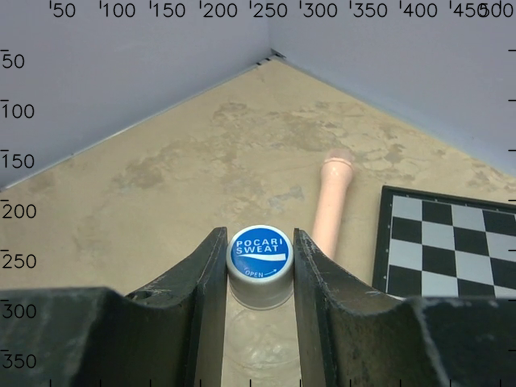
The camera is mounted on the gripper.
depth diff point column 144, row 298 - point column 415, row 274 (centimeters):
-27.7
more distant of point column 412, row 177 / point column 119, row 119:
point column 119, row 119
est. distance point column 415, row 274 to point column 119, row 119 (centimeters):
62.1
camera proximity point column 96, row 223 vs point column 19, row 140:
point column 96, row 223
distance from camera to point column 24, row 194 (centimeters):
53.1
